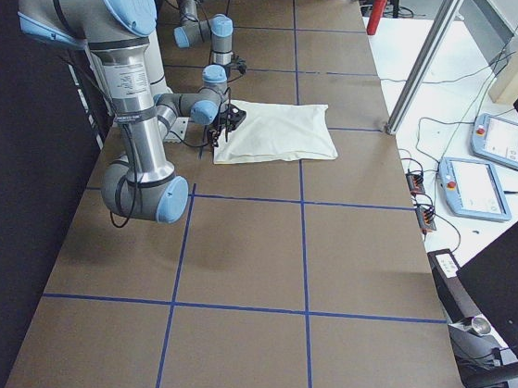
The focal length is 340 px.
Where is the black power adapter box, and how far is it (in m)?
(457, 303), 1.070 m
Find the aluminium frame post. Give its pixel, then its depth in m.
(433, 46), 1.113 m
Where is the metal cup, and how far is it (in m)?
(481, 326), 1.060 m
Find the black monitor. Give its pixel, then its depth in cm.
(500, 281), 87.3 cm
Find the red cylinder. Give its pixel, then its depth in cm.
(378, 10), 197.4 cm
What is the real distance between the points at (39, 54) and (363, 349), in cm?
124.4
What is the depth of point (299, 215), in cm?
120.5
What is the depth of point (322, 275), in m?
1.076
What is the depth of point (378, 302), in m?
1.028
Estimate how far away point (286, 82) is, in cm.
164.0
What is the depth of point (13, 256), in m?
0.953
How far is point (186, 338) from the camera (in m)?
0.966
